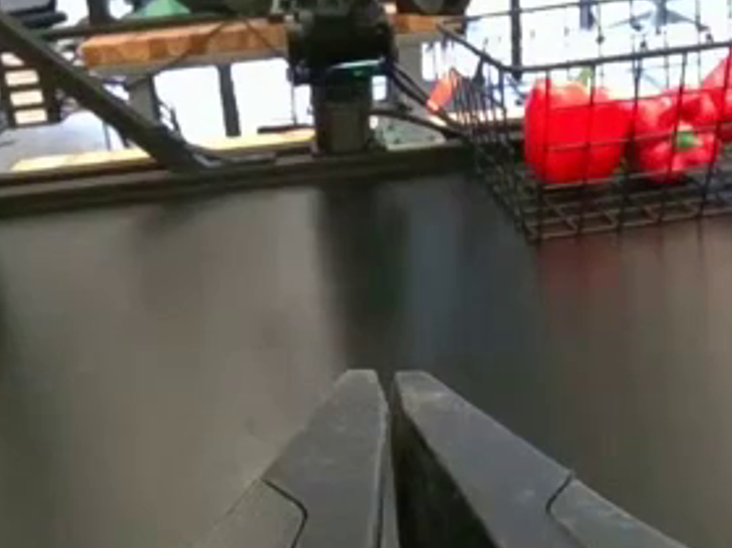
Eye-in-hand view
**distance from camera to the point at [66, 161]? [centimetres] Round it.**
Approx. 84 centimetres.

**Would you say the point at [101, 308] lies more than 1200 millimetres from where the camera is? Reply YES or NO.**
NO.

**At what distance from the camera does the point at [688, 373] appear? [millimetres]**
Approx. 419 millimetres.

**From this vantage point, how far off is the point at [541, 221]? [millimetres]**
Approx. 597 millimetres.

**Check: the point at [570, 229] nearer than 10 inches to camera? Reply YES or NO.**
NO.

